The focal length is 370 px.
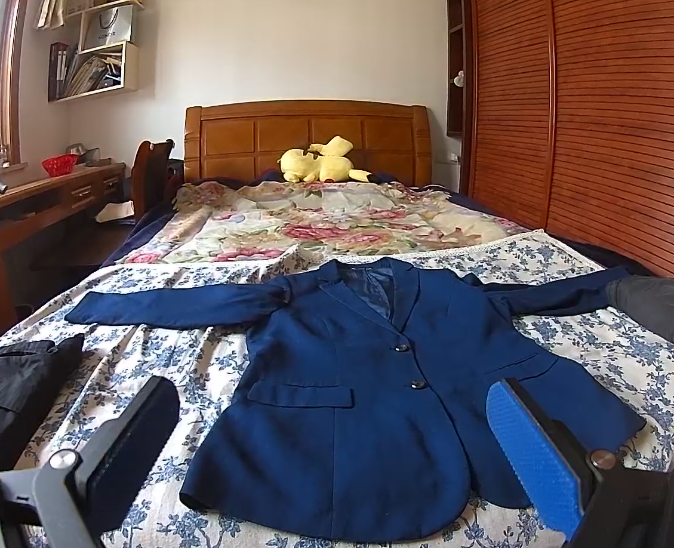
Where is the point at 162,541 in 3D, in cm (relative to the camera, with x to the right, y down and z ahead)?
(-14.8, 22.7, 22.2)

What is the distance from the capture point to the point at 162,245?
1072mm

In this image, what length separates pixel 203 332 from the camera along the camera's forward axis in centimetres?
58.9

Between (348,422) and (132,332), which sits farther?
(132,332)

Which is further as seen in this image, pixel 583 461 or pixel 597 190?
pixel 597 190

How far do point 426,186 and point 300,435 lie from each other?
6.117ft

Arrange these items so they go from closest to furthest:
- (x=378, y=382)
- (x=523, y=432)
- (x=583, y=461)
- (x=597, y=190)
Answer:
1. (x=583, y=461)
2. (x=523, y=432)
3. (x=378, y=382)
4. (x=597, y=190)

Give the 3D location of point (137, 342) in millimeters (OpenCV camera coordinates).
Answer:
(-335, 115, 544)

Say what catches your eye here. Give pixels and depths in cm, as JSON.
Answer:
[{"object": "yellow plush toy", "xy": [317, 162], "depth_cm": 186.6}, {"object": "navy blue blazer", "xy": [374, 391], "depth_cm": 44.5}]

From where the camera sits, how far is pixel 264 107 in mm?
1916

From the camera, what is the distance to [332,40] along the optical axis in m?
1.86

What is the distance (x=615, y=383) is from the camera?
415 mm

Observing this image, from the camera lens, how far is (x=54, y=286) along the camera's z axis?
111.8cm

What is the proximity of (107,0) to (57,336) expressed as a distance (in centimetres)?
210.7

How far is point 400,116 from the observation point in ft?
6.70

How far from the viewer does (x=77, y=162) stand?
5.696 ft

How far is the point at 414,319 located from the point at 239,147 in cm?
165.1

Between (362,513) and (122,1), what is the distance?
7.914 feet
